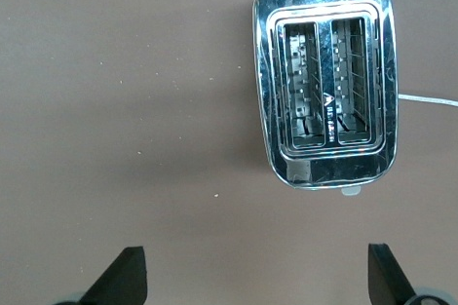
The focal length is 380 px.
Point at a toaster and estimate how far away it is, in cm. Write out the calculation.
Location: (325, 74)
Opposite edges: (257, 84), (396, 74)
Size in pixels = sqrt((396 - 257)^2 + (84 - 74)^2) = 139 px
Actual size: about 15.1 cm
Distance from the camera = focal length * actual size / size in pixels = 380 * 15.1 / 139 = 41.3 cm
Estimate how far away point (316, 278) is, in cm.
65.9
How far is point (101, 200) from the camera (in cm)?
62.9
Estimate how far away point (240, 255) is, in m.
0.652
